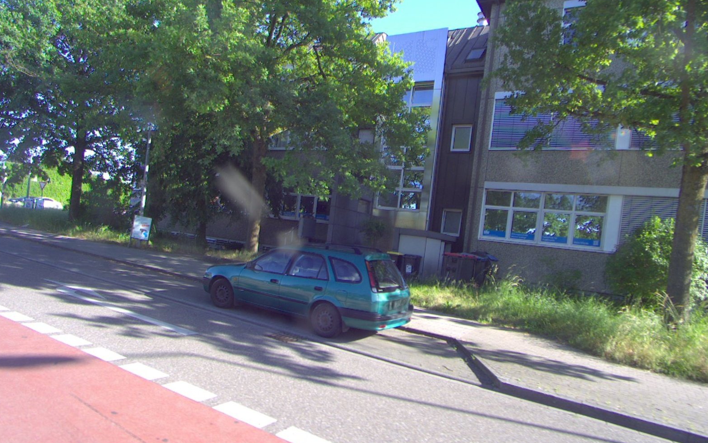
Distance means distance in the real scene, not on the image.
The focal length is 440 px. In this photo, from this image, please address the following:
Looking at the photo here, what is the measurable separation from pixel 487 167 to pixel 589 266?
560 cm

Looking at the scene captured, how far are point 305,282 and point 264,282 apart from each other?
35.8 inches

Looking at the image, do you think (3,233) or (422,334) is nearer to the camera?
(422,334)

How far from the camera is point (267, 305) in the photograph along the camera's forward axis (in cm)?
786

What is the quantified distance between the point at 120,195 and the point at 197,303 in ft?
59.7

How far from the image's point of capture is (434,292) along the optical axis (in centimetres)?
1244

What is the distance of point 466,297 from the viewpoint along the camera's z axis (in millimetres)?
12498

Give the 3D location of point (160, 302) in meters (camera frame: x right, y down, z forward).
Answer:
(-3.83, 1.53, 8.62)

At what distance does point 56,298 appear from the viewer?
7.50 meters

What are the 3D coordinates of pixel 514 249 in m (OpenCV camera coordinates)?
(6.67, 1.14, 18.68)

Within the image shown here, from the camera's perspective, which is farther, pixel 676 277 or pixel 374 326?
pixel 676 277

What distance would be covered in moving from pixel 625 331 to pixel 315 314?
5.59m

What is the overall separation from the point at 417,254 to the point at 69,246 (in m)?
12.6

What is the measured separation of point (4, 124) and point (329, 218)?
592 inches

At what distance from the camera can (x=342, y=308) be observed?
7.07m

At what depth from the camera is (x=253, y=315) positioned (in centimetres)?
833

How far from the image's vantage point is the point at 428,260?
17.4m

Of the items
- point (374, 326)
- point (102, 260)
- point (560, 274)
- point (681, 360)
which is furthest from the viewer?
point (560, 274)

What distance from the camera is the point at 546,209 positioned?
74.8ft

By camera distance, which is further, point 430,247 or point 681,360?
point 430,247

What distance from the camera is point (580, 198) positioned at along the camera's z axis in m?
19.0

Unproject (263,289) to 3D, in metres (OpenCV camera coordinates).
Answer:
(-1.62, 1.18, 7.88)

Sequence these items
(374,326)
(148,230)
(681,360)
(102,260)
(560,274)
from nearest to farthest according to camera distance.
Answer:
(374,326)
(681,360)
(102,260)
(560,274)
(148,230)
